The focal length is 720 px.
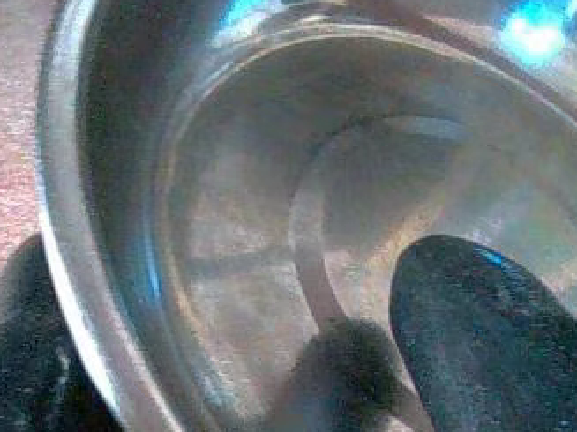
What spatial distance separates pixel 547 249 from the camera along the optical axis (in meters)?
0.157

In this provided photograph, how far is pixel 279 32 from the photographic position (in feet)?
0.479

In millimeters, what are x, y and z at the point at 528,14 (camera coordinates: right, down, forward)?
(55, -46, 169)

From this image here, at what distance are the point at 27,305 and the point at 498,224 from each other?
0.350ft

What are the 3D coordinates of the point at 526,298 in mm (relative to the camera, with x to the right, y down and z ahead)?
(26, 9, 81)

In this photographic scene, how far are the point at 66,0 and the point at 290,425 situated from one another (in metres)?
0.069

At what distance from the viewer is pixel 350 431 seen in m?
0.111

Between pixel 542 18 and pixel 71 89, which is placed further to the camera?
pixel 542 18

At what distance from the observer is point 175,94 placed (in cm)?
12.5

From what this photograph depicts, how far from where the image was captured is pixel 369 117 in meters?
0.152

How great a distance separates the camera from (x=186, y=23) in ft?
0.409

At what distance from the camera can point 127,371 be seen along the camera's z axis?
6.3 centimetres

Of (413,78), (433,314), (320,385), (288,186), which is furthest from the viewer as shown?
(413,78)

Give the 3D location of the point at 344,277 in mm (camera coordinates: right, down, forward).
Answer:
(10, 11, 128)

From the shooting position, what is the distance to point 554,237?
0.522 ft

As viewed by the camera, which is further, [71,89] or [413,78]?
[413,78]

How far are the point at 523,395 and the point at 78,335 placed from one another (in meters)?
0.043

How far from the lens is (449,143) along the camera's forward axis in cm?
15.9

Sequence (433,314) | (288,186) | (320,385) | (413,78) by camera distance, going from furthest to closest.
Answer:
(413,78), (288,186), (320,385), (433,314)

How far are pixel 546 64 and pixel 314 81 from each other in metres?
0.060

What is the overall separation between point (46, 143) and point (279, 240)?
0.184ft

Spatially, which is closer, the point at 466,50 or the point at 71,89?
the point at 71,89
